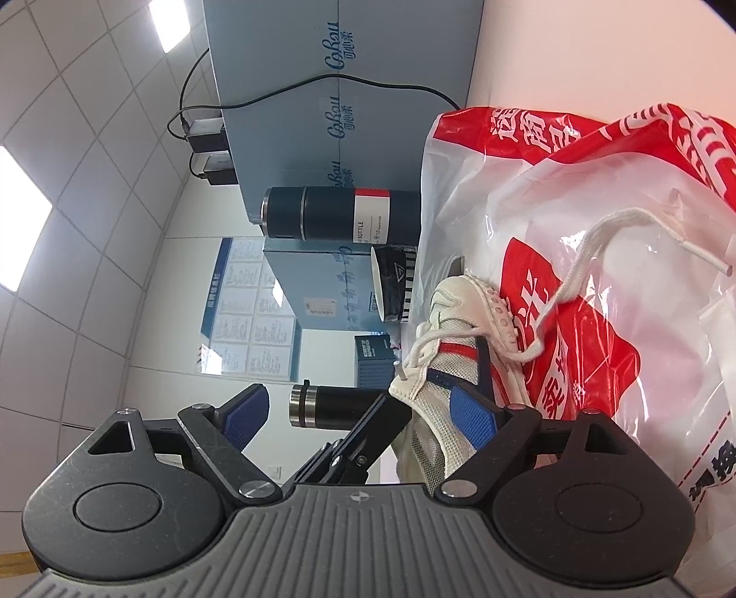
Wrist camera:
Measured from the camera, the closer of the spot at pixel <235, 368> and the spot at pixel <629, 354> is the spot at pixel <629, 354>.
Checking the spot at pixel <430, 119> against the spot at pixel <343, 271>, the farther from the camera turns out to be the spot at pixel <343, 271>.
The camera's distance to the spot at pixel <166, 306> comes out to 2.59 meters.
Measured from the camera, the spot at pixel <368, 72> is 0.30 meters away.
From where the picture was taken, the spot at pixel <526, 549> is about 0.04 meters away.
Taking depth into account, the spot at pixel <629, 354> and the spot at pixel <526, 549> are 0.11 meters apart.
